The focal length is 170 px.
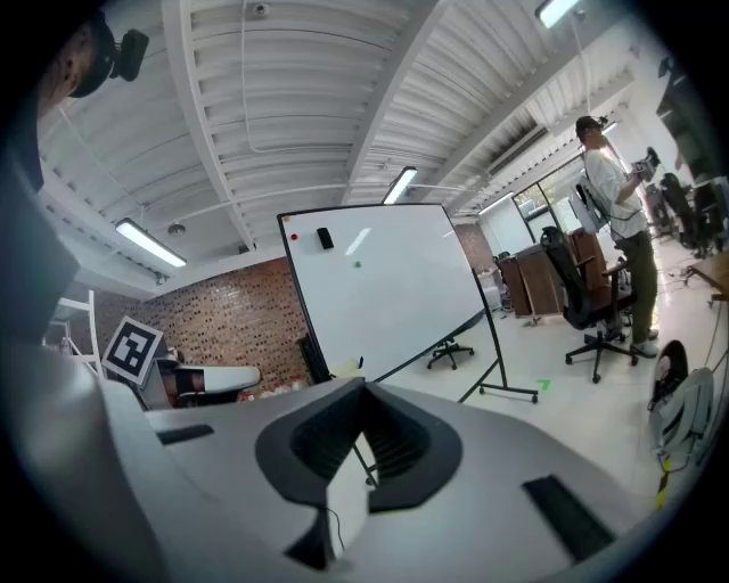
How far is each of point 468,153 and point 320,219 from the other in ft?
9.057

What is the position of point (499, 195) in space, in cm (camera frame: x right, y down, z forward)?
(378.2, -261.3, 369.8)

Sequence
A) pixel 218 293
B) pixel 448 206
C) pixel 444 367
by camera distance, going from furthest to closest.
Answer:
1. pixel 448 206
2. pixel 218 293
3. pixel 444 367

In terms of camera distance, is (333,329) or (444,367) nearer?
(333,329)

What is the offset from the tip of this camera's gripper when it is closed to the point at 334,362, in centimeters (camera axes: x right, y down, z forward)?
(-11.7, 26.2, 59.3)

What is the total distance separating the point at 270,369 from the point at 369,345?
95.48 inches

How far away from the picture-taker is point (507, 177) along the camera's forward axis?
9.857 ft

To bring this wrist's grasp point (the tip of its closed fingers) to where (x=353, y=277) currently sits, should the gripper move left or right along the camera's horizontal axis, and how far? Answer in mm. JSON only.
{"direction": "left", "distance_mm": 39}

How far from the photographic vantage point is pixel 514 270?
193.0cm

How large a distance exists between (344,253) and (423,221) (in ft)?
2.088

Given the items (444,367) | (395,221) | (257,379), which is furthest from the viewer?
(444,367)

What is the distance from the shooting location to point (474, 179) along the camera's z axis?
303.0cm

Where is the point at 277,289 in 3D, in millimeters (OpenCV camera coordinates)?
(-1410, 10, 2660)

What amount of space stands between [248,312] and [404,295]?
8.494 feet

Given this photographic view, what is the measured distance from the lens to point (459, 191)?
11.398 feet

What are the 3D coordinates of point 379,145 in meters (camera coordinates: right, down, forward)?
(0.209, -1.811, 1.790)

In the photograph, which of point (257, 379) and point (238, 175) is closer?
point (257, 379)

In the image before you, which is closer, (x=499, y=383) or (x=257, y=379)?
(x=257, y=379)

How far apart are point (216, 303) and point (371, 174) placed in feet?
10.425

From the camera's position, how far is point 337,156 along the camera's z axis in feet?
5.861

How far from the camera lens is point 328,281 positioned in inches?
30.48

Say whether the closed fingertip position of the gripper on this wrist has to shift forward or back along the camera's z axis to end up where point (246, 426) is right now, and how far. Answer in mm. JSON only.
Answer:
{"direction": "back", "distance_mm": 60}

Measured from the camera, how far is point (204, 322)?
218.0cm

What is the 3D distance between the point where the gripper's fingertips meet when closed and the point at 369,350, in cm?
69.8

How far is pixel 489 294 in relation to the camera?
11.630 ft

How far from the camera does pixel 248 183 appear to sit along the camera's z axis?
5.373ft

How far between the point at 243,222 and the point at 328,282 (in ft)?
7.223
